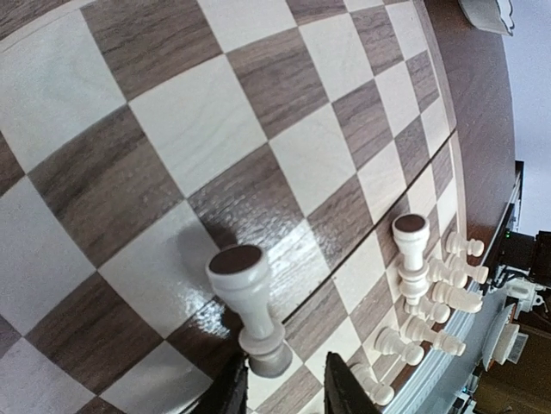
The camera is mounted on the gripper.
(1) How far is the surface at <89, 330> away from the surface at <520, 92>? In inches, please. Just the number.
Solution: 26
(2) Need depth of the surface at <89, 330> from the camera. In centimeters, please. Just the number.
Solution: 6
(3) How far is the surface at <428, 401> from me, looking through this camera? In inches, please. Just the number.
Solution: 14
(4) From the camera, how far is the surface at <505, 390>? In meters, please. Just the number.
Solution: 0.89
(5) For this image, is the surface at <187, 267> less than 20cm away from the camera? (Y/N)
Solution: Y.
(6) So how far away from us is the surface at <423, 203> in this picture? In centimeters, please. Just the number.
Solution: 15
